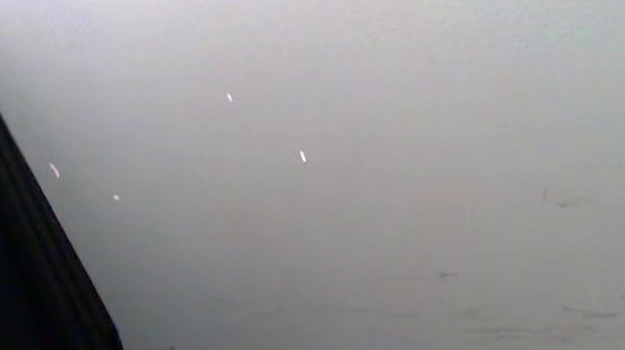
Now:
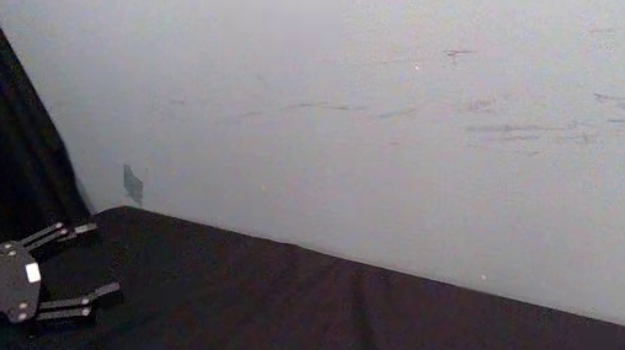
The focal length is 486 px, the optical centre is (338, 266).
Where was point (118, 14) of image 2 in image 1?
[168, 234]
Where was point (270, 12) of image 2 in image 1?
[293, 240]
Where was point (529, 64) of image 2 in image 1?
[506, 284]
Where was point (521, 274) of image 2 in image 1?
out of view
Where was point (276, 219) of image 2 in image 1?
out of view
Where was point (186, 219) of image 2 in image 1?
out of view
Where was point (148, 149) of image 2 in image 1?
[191, 335]
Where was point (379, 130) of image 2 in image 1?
[392, 328]
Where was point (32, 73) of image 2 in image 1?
[92, 272]
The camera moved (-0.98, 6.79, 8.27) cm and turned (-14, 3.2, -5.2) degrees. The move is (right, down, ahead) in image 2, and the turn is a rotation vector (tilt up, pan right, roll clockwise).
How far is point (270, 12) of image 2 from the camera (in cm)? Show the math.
Same point in image 1: (293, 240)
Lens distortion: small
Without the rotation = (293, 240) rotated by (14, -3.2, 5.2) degrees = (271, 111)
Disparity in y = 111 − 12 = 99 px
Pixels from centre = 111 − 266 = -155 px
Depth = (focal length × move down − pixels from centre × move ahead) / disparity = (486 × 6.79 − (-155) × 8.27) / 99 = (3299.94 − (-1281.85)) / 99 = 4581.79 / 99 = 46.3 cm
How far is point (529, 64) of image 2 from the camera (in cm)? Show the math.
Same point in image 1: (506, 284)
Lens distortion: small
Without the rotation = (506, 284) rotated by (14, -3.2, 5.2) degrees = (482, 179)
Disparity in y = 179 − 64 = 115 px
Pixels from centre = 179 − 266 = -87 px
Depth = (focal length × move down − pixels from centre × move ahead) / disparity = (486 × 6.79 − (-87) × 8.27) / 115 = (3299.94 − (-719.49)) / 115 = 4019.43 / 115 = 35.0 cm
